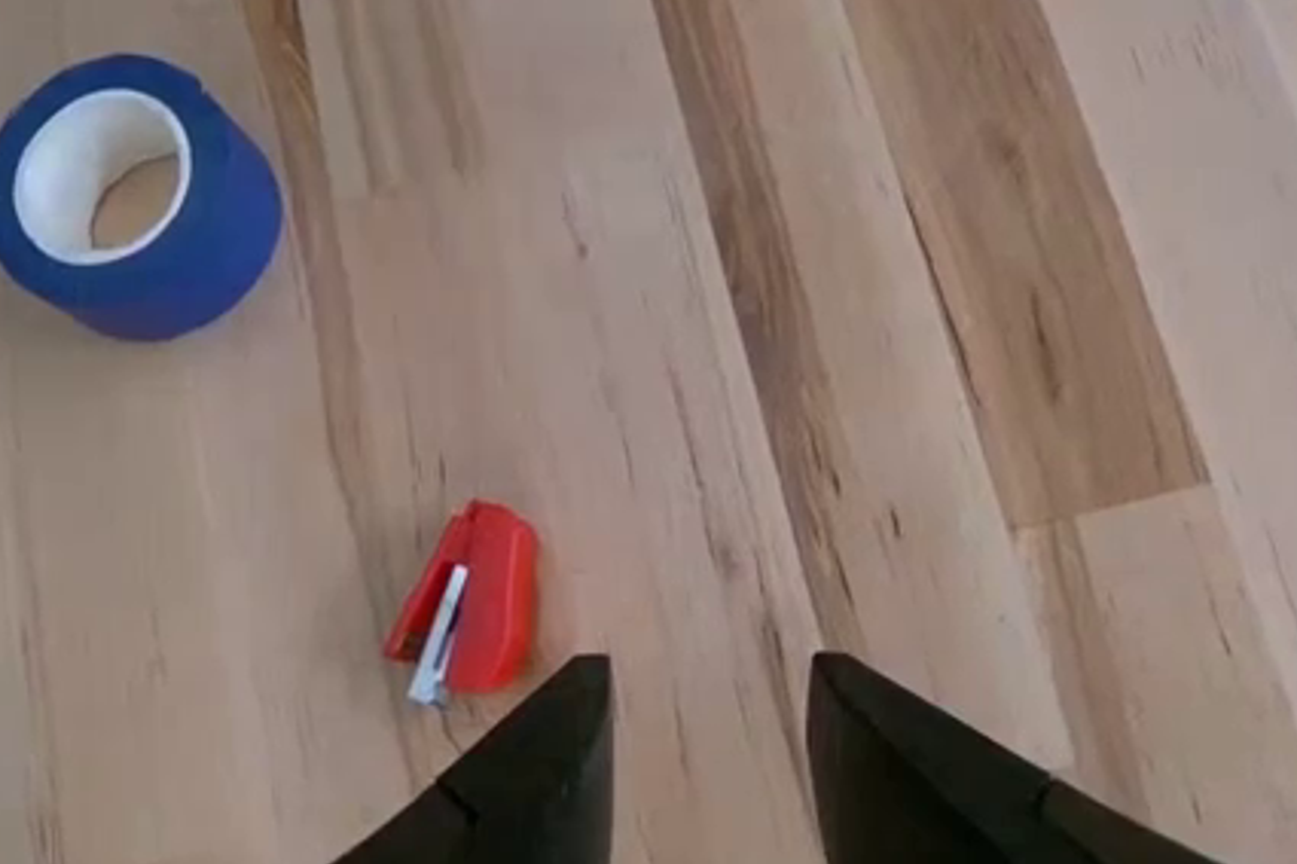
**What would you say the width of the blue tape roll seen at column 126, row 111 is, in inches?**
Around 2.6 inches.

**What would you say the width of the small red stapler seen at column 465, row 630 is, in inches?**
Around 1.0 inches.

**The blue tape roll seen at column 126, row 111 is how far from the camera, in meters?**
Around 0.231 meters.

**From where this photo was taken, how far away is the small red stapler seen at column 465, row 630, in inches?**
Around 8.1 inches.

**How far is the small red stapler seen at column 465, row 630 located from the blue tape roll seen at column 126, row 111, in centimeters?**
Around 14.9 centimeters.

